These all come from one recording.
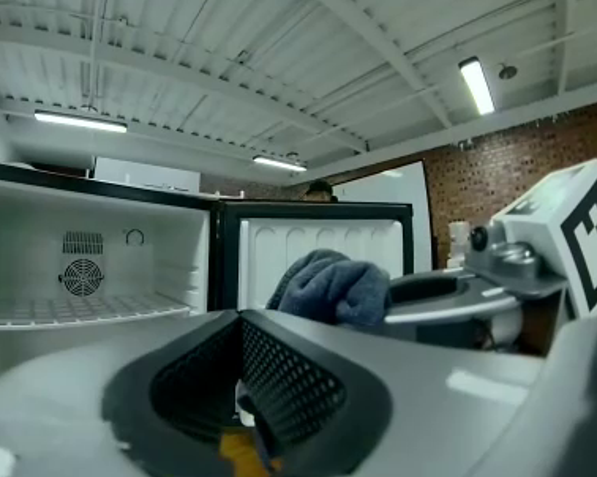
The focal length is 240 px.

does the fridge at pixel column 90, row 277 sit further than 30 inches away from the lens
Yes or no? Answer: no
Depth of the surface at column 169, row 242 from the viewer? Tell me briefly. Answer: Roughly 19.2 inches from the viewpoint.
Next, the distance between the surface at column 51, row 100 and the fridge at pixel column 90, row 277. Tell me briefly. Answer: Best guess: 143.0 inches.
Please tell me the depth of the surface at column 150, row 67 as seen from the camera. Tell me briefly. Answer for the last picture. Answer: Looks like 63.3 inches.
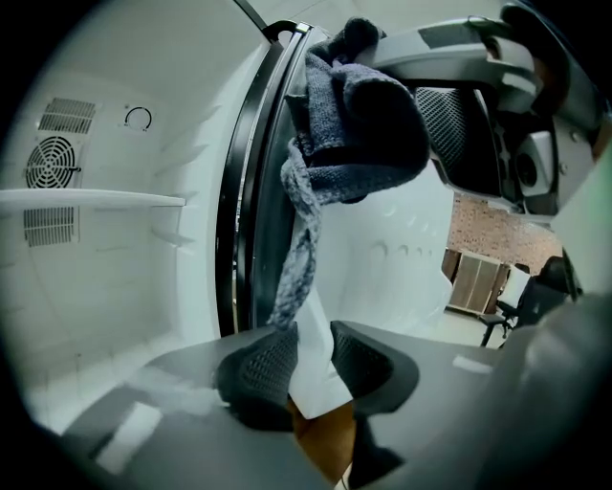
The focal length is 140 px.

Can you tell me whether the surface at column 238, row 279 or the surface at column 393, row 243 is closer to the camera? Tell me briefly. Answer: The surface at column 238, row 279 sits closer.
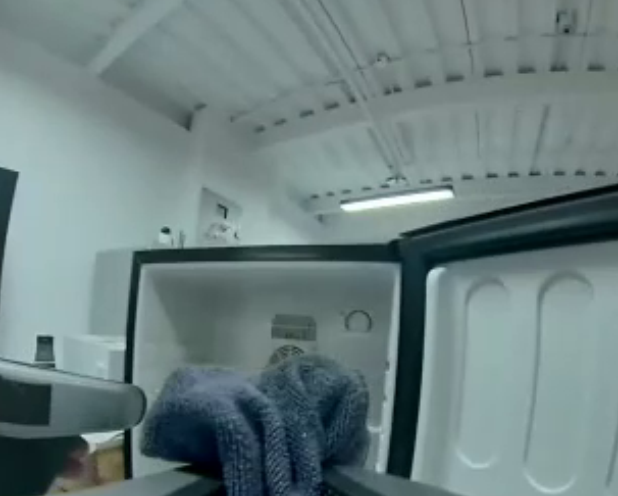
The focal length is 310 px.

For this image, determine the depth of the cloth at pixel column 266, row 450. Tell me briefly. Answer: 3.1 inches.
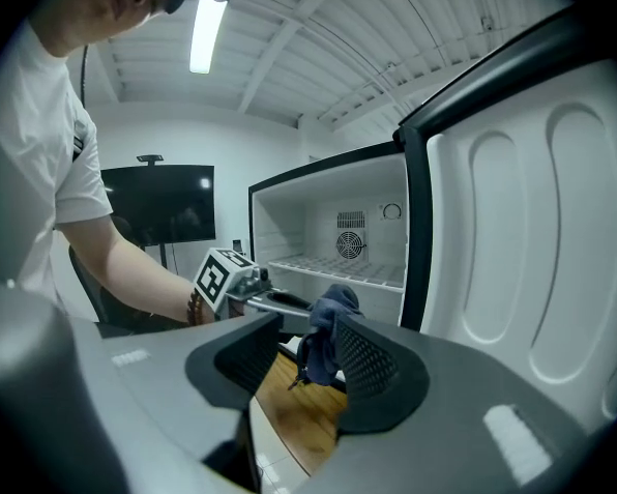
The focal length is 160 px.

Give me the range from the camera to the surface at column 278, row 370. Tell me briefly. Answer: It's about 13.5 inches away.
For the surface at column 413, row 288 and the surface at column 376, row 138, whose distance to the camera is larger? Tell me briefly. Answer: The surface at column 376, row 138, by depth.
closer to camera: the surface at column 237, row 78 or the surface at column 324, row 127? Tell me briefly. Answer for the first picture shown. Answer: Looks like the surface at column 237, row 78.
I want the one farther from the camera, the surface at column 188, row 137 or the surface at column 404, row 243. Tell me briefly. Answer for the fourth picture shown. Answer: Farther: the surface at column 188, row 137
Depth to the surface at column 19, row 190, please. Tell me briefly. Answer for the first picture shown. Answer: The depth is 6.5 inches.
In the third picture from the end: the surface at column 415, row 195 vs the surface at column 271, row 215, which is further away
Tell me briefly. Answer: The surface at column 415, row 195, it's more distant.
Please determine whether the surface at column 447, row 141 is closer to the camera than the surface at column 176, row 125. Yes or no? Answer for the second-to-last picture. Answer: no
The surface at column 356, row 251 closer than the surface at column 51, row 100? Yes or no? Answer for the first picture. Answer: yes
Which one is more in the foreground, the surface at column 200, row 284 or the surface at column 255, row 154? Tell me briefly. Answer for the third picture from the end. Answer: Looks like the surface at column 255, row 154.
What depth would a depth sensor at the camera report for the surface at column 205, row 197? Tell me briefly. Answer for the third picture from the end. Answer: Approximately 3.7 inches.
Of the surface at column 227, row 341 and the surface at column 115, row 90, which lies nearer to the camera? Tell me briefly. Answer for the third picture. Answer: The surface at column 227, row 341 is in front.
